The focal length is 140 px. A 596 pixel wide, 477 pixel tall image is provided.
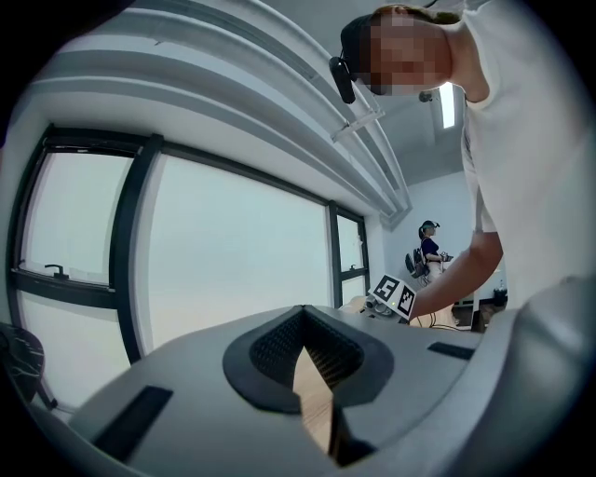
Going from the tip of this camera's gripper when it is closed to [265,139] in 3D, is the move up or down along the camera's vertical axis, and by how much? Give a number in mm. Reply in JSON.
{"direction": "up", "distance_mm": 642}

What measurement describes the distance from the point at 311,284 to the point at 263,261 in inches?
22.04

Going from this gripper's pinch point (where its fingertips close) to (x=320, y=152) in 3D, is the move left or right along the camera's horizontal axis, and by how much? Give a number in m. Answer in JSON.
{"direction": "right", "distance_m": 0.175}

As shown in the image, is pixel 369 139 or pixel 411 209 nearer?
pixel 369 139

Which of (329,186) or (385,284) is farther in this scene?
(329,186)

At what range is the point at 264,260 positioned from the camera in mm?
1009

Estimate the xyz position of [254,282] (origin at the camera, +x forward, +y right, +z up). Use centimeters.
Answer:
(93.1, -31.6, -31.8)

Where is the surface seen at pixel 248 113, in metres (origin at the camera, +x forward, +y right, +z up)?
(0.675, -0.320, 0.768)

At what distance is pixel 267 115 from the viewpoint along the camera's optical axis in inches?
29.31

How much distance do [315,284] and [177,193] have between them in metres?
1.328

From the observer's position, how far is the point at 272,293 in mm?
1010

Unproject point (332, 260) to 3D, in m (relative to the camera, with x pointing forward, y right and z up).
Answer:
(1.512, 0.361, -0.255)

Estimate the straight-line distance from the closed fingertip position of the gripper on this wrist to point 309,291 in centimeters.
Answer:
125.5

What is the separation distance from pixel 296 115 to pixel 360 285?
7.129 ft

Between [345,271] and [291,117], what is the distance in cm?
165.5

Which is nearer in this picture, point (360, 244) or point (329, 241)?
point (329, 241)

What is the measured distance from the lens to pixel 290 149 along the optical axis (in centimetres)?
87.0

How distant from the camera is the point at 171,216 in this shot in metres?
0.632

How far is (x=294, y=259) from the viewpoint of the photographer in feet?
3.976

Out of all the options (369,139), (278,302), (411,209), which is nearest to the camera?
(278,302)

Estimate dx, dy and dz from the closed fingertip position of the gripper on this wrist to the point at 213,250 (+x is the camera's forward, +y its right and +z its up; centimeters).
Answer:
(66.9, -53.3, -2.5)

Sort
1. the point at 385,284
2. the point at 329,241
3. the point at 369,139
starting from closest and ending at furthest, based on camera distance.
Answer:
the point at 385,284
the point at 329,241
the point at 369,139

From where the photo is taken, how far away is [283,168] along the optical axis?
0.996 m

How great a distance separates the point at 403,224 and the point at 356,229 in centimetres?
136.4

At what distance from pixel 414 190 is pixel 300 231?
9.142 feet

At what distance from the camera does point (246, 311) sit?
0.851m

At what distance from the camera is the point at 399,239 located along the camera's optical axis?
8.421 feet
